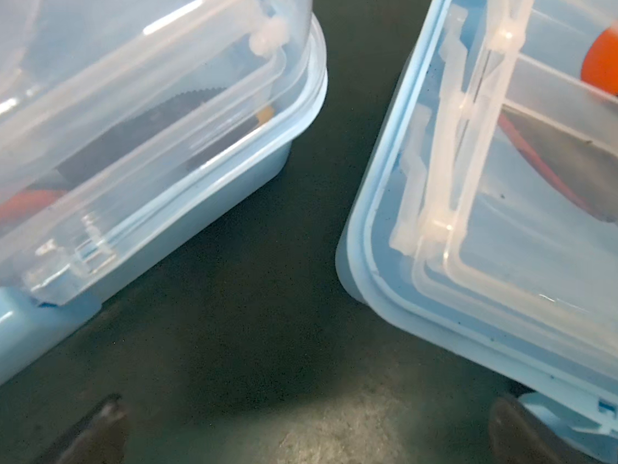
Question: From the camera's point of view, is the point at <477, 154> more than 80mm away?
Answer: yep

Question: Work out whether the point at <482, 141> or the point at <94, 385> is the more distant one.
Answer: the point at <94, 385>

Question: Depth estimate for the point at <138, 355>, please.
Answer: approximately 167mm

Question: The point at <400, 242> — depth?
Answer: approximately 105mm

